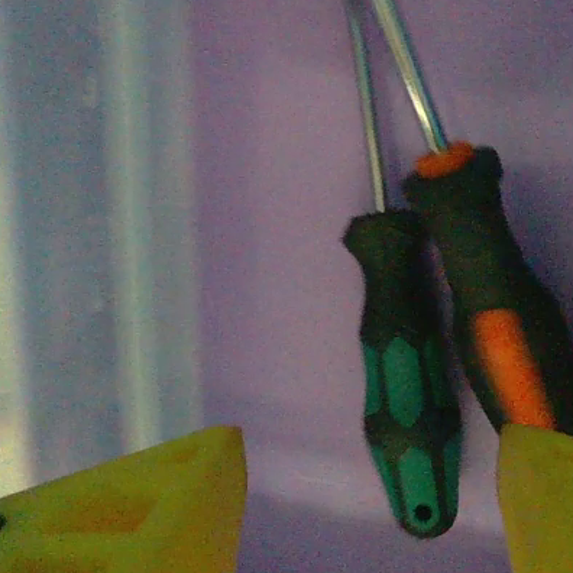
Input: In this photo, is the green-and-black screwdriver seen at column 404, row 398 on the left or the right side of the gripper?
Output: right
Input: The green-and-black screwdriver seen at column 404, row 398 is fixed in place; which horizontal direction should the small purple plastic case seen at column 258, row 180 be shifted to reach it?
Output: right
Input: The spot occupied by the green-and-black screwdriver seen at column 404, row 398 is where the orange-and-black screwdriver seen at column 498, row 311 needs to end up; what move in the camera's left/right, up/down and forward/back directions gets it there? Give it in cm. Round it.
Output: 2 to the left; 3 down; 2 forward
Input: Starting from the small purple plastic case seen at column 258, row 180, which way in the image do you go to reach the orange-and-black screwdriver seen at column 498, row 311: up or down?
Output: down
